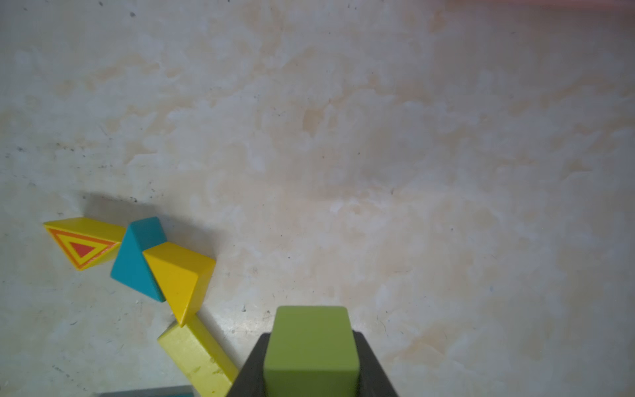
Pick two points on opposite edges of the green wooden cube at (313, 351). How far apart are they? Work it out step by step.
Real size: about 2.9 cm
Opposite edges: (266, 351), (357, 351)
Apparent size = 357 - 266 = 91 px
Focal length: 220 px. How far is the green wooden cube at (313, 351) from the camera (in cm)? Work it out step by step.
Distance = focal length * real size / apparent size = 220 * 2.9 / 91 = 7.0 cm
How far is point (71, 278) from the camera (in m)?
0.19
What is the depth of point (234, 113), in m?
0.17
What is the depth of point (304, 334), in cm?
7.6
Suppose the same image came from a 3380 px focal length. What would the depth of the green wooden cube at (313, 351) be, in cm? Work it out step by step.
Distance = focal length * real size / apparent size = 3380 * 2.9 / 91 = 107.7 cm
